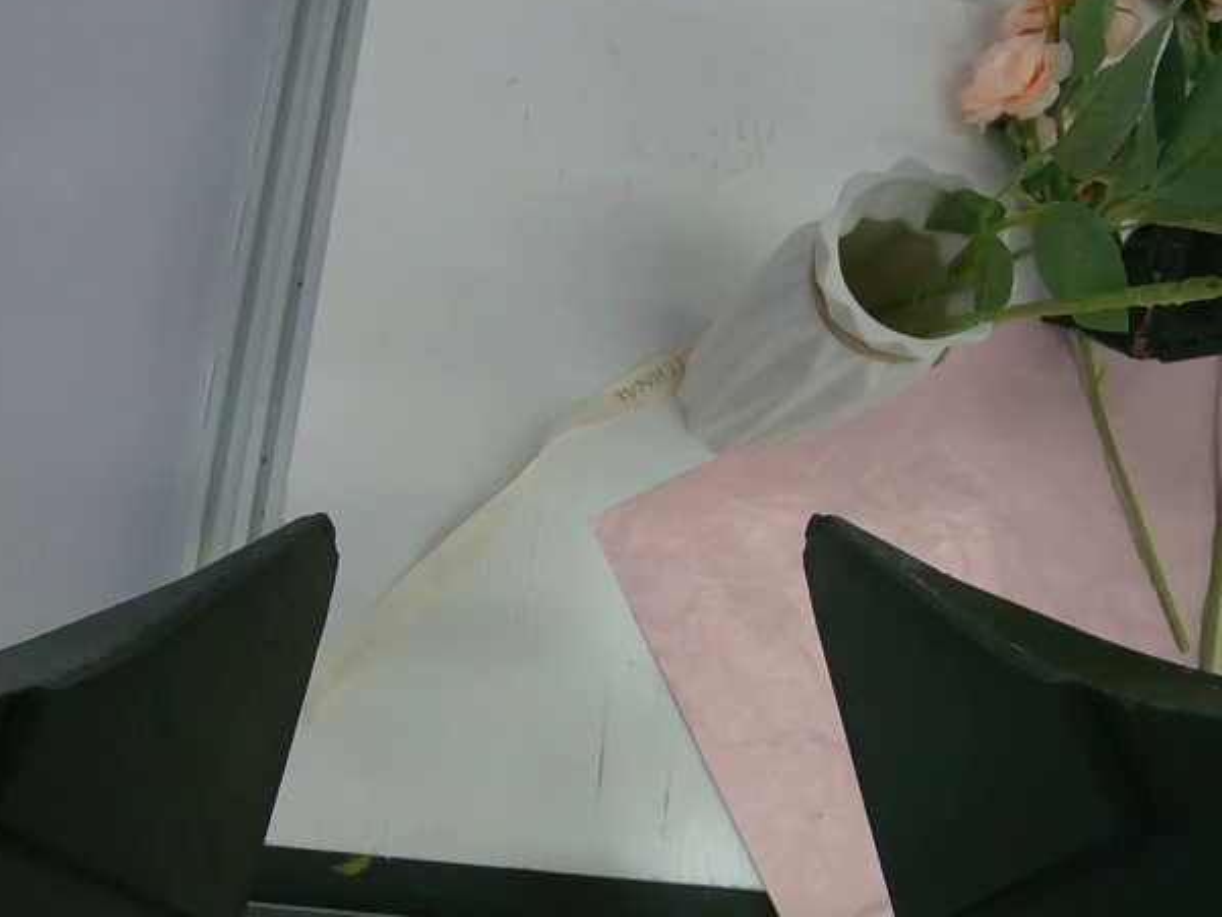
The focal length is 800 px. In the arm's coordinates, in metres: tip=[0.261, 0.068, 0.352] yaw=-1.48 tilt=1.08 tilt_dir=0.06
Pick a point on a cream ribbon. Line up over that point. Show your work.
Cream ribbon: pixel (423, 586)
Where the gripper would land: (536, 577)
Gap right in the picture ~ -0.067 m
Gap up in the picture ~ -0.006 m
Picture right, in the arm's axes = (cos(yaw), sin(yaw)) = (cos(-1.48), sin(-1.48)) = (0.091, -0.996)
Picture up, in the arm's axes = (-sin(yaw), cos(yaw)) = (0.996, 0.091)
Move = gap right * picture right + gap up * picture up = -0.067 * (0.091, -0.996) + (-0.006) * (0.996, 0.091) = (-0.012, 0.066) m
Target = tip + move = (0.261, 0.068) + (-0.012, 0.066) = (0.249, 0.134) m
Length of the move = sqrt((-0.012)**2 + 0.066**2) = 0.067 m
Already lined up (within 0.02 m)? 0.067 >= 0.02, so no
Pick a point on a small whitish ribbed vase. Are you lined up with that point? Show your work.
Small whitish ribbed vase: pixel (796, 358)
Where the gripper would land: (536, 577)
Gap right in the picture ~ 0.098 m
Gap up in the picture ~ 0.080 m
Picture right, in the arm's axes = (cos(yaw), sin(yaw)) = (cos(-1.48), sin(-1.48)) = (0.091, -0.996)
Picture up, in the arm's axes = (-sin(yaw), cos(yaw)) = (0.996, 0.091)
Move = gap right * picture right + gap up * picture up = 0.098 * (0.091, -0.996) + 0.080 * (0.996, 0.091) = (0.089, -0.090) m
Target = tip + move = (0.261, 0.068) + (0.089, -0.090) = (0.350, -0.022) m
Length of the move = sqrt(0.089**2 + (-0.090)**2) = 0.127 m
Lined up (within 0.02 m)? 0.127 >= 0.02, so no
